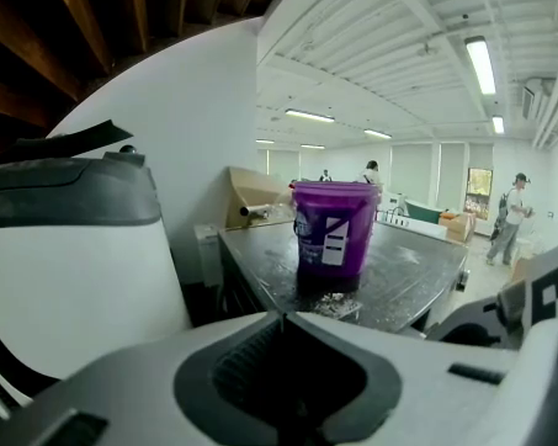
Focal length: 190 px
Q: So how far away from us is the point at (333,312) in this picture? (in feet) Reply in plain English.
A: 0.7 ft or so.
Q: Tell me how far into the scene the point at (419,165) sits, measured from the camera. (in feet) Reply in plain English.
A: Maybe 15.3 ft.
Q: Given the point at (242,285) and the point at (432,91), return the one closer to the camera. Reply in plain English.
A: The point at (242,285) is in front.
